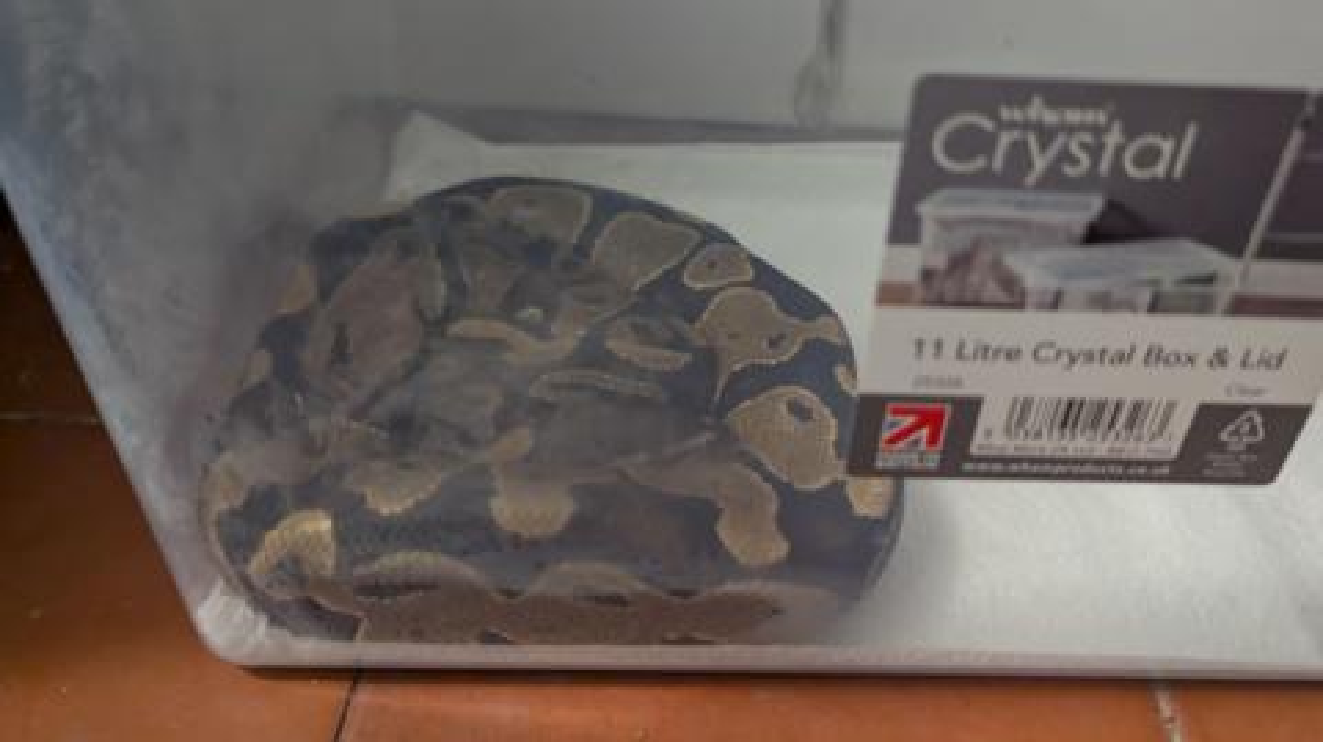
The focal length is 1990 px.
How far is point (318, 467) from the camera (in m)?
0.479
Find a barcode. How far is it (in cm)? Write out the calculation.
Pixel: (1090, 420)
Endpoints: (1007, 420), (1175, 417)
Apparent size = √((1175 - 1007)² + (420 - 417)²) = 168 px
Physical size ≈ 3.5 cm
Distance from the camera = focal length × physical size / apparent size = 1990 × 3.5 / 168 = 41.5 cm
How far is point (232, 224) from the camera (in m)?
0.533
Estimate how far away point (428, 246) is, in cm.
54.3
